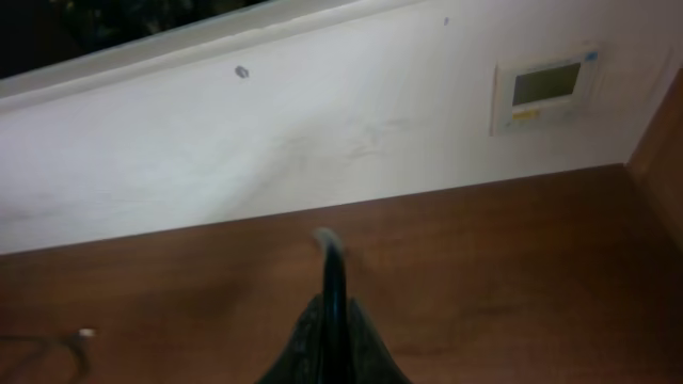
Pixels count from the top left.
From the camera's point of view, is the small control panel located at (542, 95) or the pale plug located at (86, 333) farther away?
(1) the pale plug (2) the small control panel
(1)
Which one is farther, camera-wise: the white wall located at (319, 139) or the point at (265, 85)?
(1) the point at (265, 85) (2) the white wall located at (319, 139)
(2)
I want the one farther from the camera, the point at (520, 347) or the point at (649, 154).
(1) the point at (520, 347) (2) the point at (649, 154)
(2)
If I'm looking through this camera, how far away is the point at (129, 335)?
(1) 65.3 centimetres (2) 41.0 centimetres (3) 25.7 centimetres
(1)
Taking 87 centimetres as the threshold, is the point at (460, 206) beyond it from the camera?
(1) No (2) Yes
(1)
